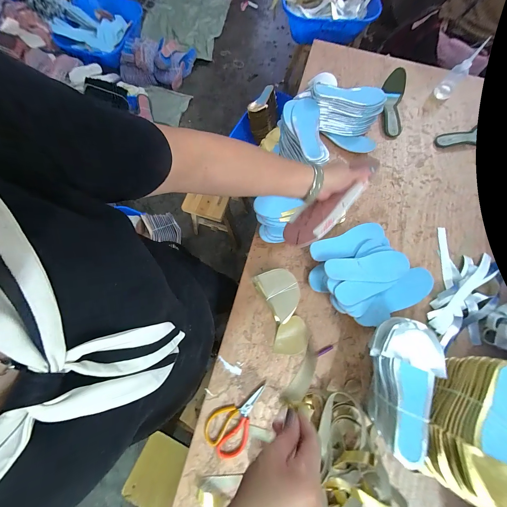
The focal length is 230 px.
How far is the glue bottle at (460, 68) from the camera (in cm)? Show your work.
Edges: (490, 38), (436, 99)
Actual size ≈ 29.4 cm
Size in the image = sqrt((490 - 436)^2 + (99 - 38)^2) = 81 px
Depth = focal length * actual size / size in the image = 230 * 29.4 / 81 = 83.5 cm
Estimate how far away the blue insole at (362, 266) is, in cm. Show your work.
Edges: (326, 274), (409, 262)
Actual size ≈ 23.0 cm
Size in the image = sqrt((409 - 326)^2 + (274 - 262)^2) = 84 px
Depth = focal length * actual size / size in the image = 230 * 23.0 / 84 = 63.0 cm
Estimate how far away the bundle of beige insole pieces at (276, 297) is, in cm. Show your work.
Edges: (259, 274), (286, 321)
Actual size ≈ 15.5 cm
Size in the image = sqrt((286 - 259)^2 + (321 - 274)^2) = 54 px
Depth = focal length * actual size / size in the image = 230 * 15.5 / 54 = 66.0 cm
